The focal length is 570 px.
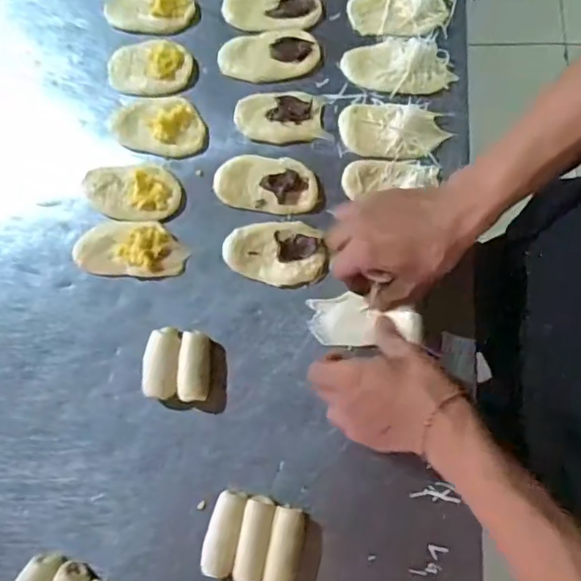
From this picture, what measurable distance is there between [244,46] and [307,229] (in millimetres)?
198

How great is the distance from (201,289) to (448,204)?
0.816 ft

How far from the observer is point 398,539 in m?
0.50

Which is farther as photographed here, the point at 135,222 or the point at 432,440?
the point at 135,222

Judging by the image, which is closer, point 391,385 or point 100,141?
point 391,385

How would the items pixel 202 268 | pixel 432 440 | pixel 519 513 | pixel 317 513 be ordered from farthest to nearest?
pixel 202 268, pixel 317 513, pixel 432 440, pixel 519 513

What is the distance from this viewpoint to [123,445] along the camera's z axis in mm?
547

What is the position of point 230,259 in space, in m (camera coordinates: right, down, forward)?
(-0.053, -0.030, 0.549)

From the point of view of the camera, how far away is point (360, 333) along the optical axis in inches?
20.55

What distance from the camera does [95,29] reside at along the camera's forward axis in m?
0.61

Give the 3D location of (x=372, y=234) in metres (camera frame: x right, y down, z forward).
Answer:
(0.067, -0.044, 0.442)

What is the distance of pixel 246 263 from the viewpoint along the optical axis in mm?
548

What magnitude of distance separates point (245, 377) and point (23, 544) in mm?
237

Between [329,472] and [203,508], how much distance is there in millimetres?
114

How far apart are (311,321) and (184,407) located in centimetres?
13.8

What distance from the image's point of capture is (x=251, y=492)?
519mm

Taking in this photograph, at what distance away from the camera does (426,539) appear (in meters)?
0.49

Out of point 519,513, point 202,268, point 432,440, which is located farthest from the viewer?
point 202,268

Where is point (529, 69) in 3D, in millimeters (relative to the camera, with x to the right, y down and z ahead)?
(619, -571, 1389)

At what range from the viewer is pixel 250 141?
56.2cm

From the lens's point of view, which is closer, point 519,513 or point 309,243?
point 519,513

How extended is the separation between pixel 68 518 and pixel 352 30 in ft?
1.76

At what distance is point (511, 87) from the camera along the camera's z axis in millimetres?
1407
